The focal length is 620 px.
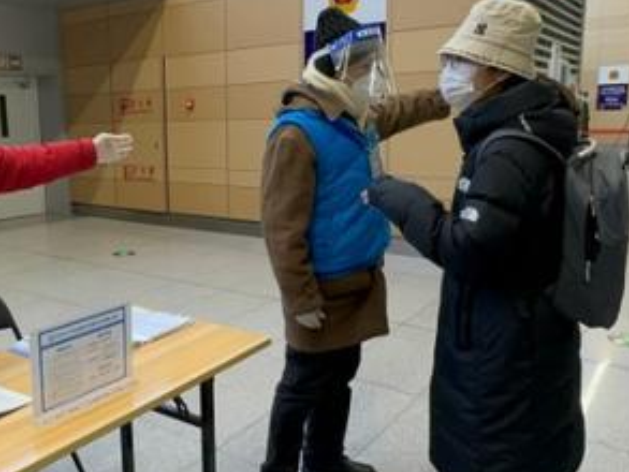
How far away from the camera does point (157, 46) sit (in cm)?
675

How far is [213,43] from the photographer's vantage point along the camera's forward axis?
6.40m

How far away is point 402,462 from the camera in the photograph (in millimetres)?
2402

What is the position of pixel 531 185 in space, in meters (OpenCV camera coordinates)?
(0.44, -0.11, 1.42)

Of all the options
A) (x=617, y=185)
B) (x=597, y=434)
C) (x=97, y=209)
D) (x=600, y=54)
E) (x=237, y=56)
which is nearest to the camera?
(x=617, y=185)

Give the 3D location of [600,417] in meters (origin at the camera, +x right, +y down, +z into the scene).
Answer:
(1.14, 0.75, 2.86)

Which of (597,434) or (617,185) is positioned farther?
(597,434)

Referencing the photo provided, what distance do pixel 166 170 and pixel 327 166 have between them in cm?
555

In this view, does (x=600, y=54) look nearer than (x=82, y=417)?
No

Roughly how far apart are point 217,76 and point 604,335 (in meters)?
4.29

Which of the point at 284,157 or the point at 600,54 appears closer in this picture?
the point at 284,157

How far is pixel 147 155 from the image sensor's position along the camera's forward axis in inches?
280

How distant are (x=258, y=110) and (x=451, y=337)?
4961 millimetres

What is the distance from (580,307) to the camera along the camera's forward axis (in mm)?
1459

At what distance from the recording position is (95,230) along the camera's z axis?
22.5ft

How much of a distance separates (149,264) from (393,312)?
2.23 m

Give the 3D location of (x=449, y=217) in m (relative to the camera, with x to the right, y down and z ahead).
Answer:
(0.30, -0.04, 1.53)

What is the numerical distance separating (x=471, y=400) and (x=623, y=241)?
0.48 metres

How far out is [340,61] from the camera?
1800 mm

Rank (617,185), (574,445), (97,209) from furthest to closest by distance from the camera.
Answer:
1. (97,209)
2. (574,445)
3. (617,185)

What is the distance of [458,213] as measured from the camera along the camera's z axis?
1492mm

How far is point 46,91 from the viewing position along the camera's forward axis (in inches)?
297

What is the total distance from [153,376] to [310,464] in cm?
104
